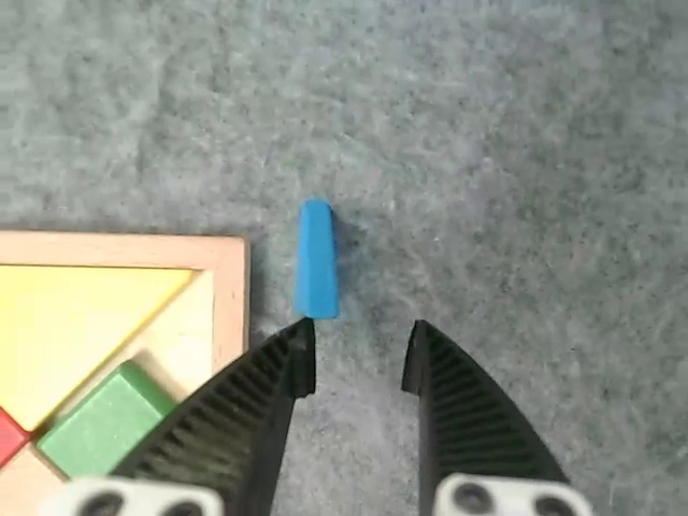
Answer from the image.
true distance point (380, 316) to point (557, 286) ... 5 cm
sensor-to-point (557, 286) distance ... 15 cm
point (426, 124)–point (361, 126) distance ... 2 cm
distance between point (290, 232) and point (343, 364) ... 4 cm
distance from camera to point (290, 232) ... 15 cm
